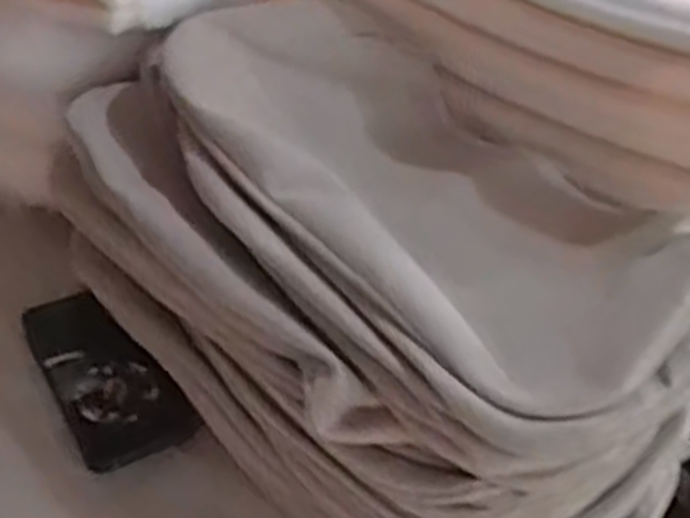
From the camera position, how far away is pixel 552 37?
767mm

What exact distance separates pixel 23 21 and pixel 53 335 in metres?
0.267

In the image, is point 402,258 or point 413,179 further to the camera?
point 413,179

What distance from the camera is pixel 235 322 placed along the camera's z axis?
64.8 cm

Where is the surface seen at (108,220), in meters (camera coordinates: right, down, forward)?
(-0.173, -0.028, 0.721)

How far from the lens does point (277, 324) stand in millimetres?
635

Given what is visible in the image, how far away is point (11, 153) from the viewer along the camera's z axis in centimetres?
85.0

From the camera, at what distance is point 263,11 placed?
0.784m

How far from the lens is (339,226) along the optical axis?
2.071ft

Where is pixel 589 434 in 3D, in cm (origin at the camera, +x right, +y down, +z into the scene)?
(13.5, 9.7, 53.5)

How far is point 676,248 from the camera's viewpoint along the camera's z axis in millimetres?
628

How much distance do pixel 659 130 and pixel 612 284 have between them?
192mm

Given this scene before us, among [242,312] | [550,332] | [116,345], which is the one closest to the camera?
[550,332]

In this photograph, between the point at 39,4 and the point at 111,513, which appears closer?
the point at 111,513

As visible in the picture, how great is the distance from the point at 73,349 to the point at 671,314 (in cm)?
44.1

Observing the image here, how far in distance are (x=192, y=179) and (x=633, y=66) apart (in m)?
0.336

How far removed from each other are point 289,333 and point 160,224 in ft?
0.424

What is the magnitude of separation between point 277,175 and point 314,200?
0.032 m

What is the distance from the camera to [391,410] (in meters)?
0.596

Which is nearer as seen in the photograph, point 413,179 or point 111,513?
point 111,513

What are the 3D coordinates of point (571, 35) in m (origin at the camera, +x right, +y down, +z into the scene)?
(0.175, -0.172, 0.750)

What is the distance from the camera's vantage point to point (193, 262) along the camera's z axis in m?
0.669

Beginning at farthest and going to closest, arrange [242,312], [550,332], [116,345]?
[116,345] → [242,312] → [550,332]
